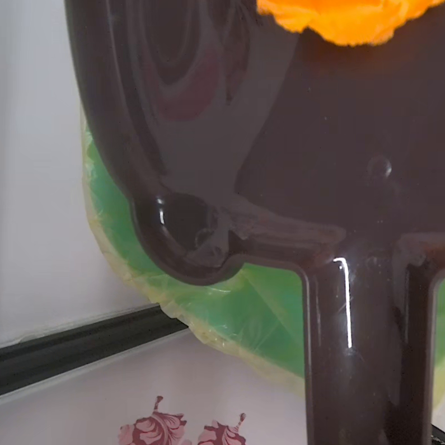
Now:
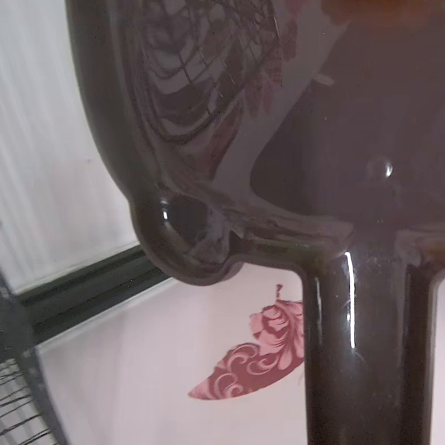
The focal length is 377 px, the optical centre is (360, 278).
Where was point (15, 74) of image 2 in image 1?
out of view
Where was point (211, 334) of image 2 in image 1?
out of view
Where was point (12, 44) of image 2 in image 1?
out of view
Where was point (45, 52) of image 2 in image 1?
out of view
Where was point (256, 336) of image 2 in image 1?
out of view
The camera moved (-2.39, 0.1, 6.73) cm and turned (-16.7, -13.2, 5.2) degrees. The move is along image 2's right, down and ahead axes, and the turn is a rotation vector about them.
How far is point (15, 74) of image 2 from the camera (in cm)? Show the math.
Match in image 1: out of view, so can't triangulate
Estimated depth: about 26.7 cm
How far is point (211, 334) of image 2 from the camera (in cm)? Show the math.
Match in image 1: out of view, so can't triangulate
Estimated depth: about 33.7 cm
